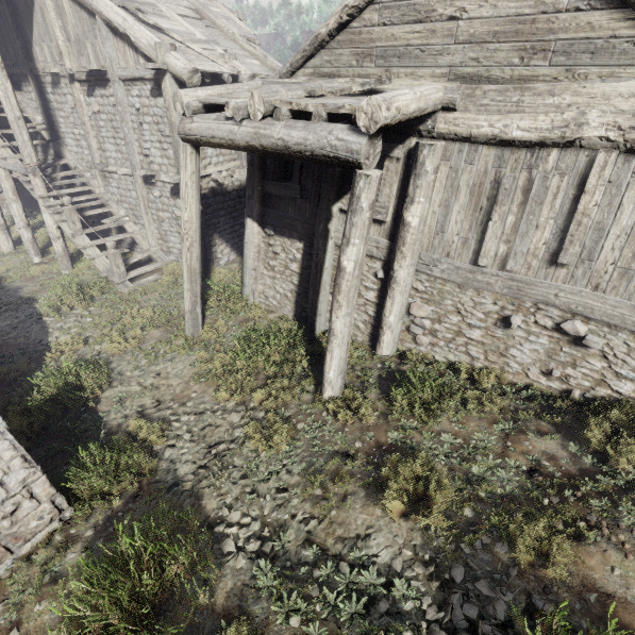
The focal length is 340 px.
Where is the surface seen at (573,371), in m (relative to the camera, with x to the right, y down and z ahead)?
(4.57, 0.97, 5.97)

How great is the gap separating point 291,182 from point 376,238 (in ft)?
9.37

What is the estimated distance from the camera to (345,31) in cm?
658

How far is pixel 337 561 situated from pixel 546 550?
2.40 meters

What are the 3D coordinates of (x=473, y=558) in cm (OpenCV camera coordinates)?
(182, 280, 391)

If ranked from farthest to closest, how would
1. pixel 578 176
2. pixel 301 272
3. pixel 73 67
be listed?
pixel 73 67, pixel 301 272, pixel 578 176

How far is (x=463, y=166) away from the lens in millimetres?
6079

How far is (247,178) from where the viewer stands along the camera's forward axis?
9.06 meters

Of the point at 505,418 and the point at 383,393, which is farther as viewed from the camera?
the point at 383,393

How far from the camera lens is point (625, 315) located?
5.24 m

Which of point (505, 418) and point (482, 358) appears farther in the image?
point (482, 358)

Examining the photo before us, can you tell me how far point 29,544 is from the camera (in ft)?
16.2

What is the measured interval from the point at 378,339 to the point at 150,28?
11515 millimetres

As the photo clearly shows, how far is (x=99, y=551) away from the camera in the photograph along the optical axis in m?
4.79

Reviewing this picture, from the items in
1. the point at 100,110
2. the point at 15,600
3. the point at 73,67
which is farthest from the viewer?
the point at 100,110

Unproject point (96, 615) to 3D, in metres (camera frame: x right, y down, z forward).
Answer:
(-2.18, 2.94, 3.40)

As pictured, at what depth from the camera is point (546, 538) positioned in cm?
395

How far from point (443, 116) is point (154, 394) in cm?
820

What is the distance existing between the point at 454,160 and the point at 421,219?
115 cm

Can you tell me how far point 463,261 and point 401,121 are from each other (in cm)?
283

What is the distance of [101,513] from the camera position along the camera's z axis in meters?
5.34

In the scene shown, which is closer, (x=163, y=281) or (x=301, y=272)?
(x=301, y=272)

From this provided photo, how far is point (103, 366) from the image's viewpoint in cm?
852
